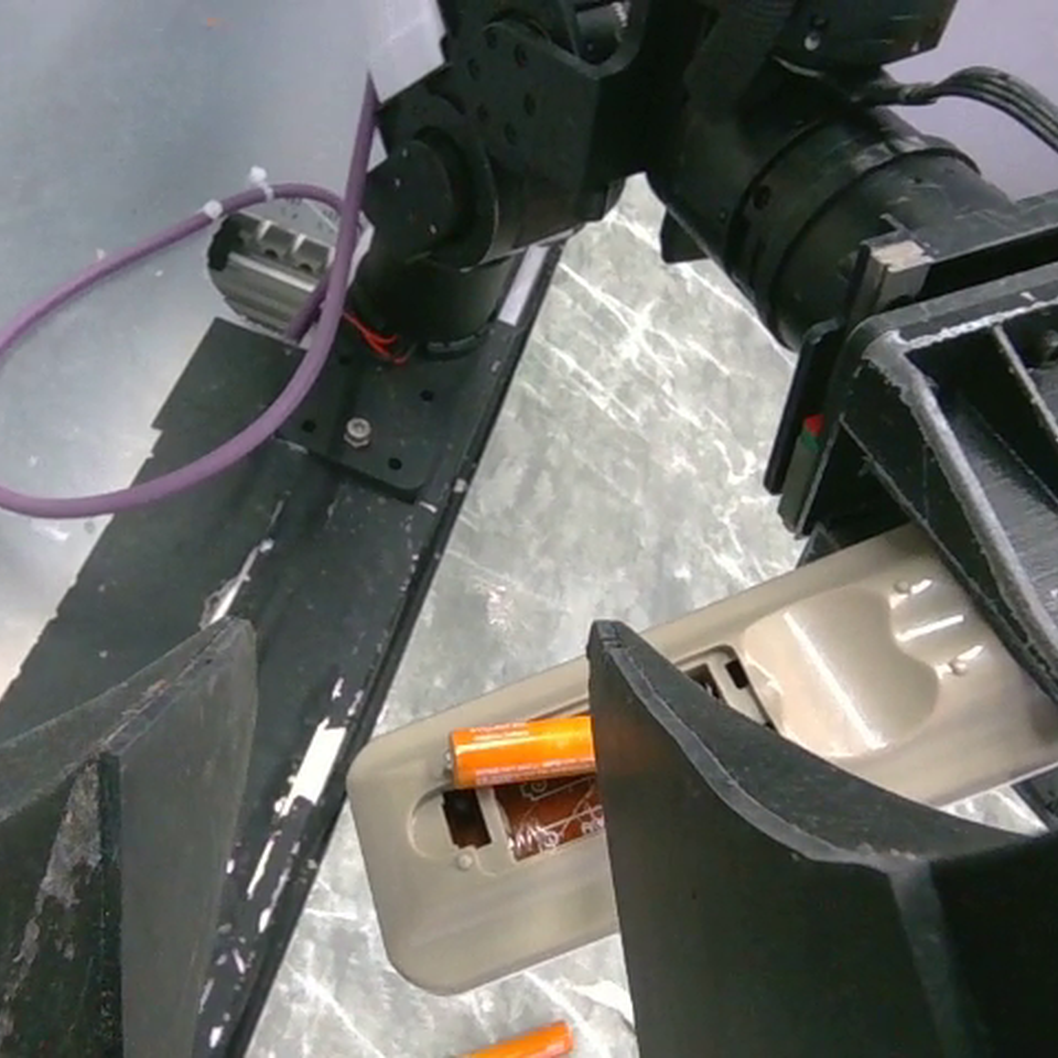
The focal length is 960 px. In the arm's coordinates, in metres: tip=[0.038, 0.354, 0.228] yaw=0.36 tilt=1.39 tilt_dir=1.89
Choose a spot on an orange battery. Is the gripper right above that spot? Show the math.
Orange battery: at (523, 750)
Spot straight below the gripper: (286, 875)
Gap right in the picture ~ 0.025 m
Gap up in the picture ~ -0.008 m, after correcting for the viewing angle (in raw pixels, the point is above the landing spot)
Picture right, in the arm's axes = (cos(yaw), sin(yaw)) = (cos(0.36), sin(0.36)) = (0.936, 0.352)
Picture up, in the arm's axes = (-sin(yaw), cos(yaw)) = (-0.352, 0.936)
Move = gap right * picture right + gap up * picture up = 0.025 * (0.936, 0.352) + (-0.008) * (-0.352, 0.936) = (0.026, 0.001) m
New position = tip + move = (0.038, 0.354) + (0.026, 0.001) = (0.064, 0.355) m
Distance to move = sqrt(0.026**2 + 0.001**2) = 0.026 m
Lined up (within 0.02 m)? 0.026 >= 0.02, so no
